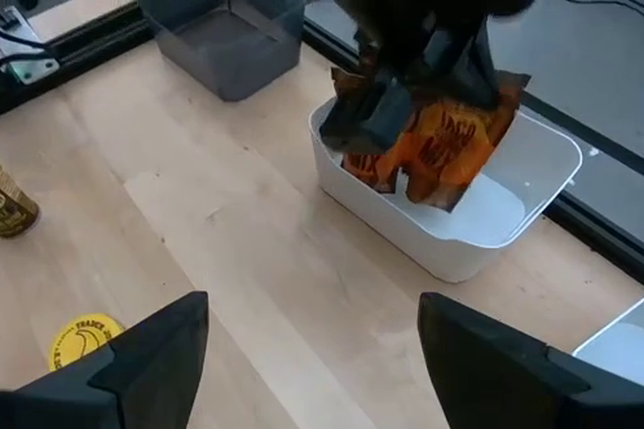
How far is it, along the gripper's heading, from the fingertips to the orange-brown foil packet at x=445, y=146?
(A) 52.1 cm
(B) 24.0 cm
B

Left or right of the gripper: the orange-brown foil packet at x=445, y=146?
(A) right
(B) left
A

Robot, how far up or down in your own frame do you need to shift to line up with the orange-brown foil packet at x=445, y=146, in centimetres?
up 0.4 cm

